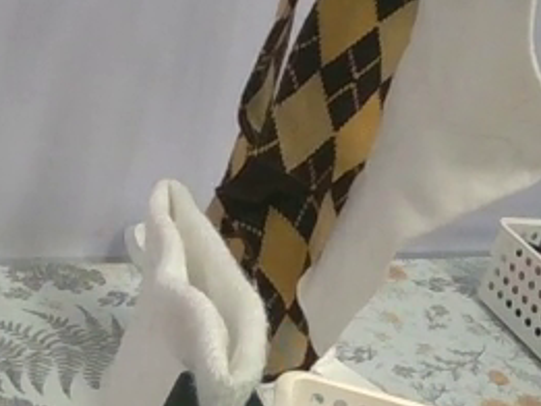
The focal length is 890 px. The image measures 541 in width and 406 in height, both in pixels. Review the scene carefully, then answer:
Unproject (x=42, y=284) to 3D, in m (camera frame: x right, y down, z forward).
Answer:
(-0.181, 0.065, 0.693)

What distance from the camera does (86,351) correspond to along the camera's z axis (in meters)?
0.633

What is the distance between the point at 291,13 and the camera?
0.486m

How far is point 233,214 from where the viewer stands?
0.500m

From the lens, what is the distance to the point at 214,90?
2.457ft

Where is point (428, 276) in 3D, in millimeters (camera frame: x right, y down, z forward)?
(158, 76, 908)

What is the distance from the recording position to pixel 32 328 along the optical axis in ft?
2.094

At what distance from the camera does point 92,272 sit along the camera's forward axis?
73.1 cm

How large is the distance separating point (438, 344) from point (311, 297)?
342 millimetres

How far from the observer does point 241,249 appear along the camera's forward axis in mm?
505

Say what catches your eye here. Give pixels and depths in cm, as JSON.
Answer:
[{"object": "sock", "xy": [197, 295], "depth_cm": 13.7}]

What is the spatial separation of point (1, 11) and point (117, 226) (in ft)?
0.702

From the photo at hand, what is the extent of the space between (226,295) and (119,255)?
0.648 m

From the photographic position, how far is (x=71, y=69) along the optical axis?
0.678m

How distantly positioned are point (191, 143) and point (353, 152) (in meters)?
0.310
